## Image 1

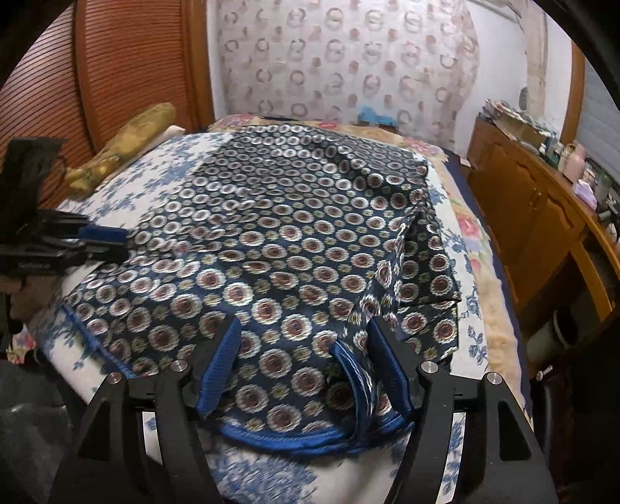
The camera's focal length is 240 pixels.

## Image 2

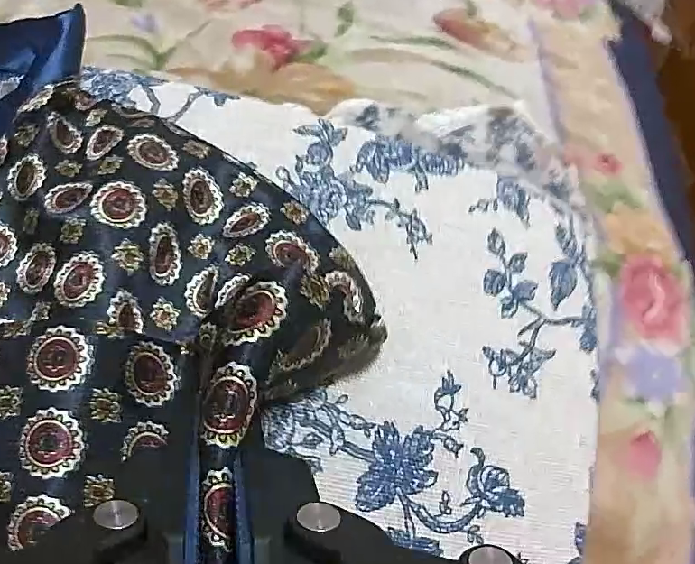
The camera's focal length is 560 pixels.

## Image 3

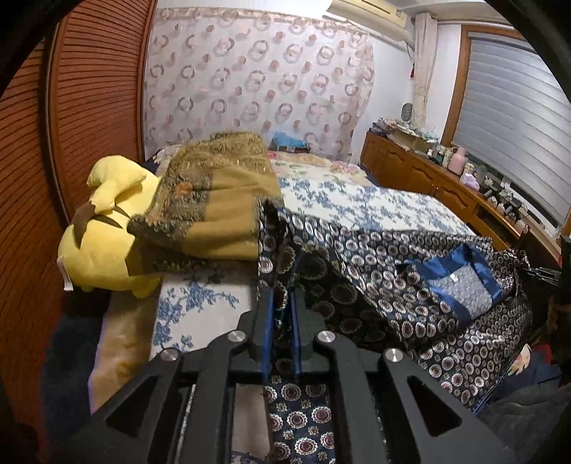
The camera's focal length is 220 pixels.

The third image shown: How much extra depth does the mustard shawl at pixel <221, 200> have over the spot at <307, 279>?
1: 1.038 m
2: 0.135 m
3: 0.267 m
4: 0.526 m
2: 0.135 m
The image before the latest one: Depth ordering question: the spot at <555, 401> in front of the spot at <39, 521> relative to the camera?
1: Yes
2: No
2: No
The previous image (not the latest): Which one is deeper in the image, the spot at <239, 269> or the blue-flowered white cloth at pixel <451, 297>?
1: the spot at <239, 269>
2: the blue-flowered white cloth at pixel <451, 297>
2: the blue-flowered white cloth at pixel <451, 297>
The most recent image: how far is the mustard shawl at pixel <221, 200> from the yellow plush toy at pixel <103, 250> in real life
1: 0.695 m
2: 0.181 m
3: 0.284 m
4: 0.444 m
3: 0.284 m
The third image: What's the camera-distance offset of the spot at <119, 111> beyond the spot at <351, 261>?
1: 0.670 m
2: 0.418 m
2: 0.418 m
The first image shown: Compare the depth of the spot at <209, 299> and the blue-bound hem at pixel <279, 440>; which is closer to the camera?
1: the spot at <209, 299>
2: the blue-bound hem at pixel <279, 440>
2: the blue-bound hem at pixel <279, 440>
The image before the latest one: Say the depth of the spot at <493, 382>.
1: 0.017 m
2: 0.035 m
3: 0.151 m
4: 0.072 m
3: 0.151 m
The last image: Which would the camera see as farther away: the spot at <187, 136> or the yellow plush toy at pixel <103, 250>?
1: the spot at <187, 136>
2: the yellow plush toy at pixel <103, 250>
1: the spot at <187, 136>
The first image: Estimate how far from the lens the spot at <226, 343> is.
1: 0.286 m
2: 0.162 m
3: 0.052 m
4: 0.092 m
4: 0.092 m
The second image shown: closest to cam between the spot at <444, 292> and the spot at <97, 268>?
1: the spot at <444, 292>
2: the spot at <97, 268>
2: the spot at <97, 268>
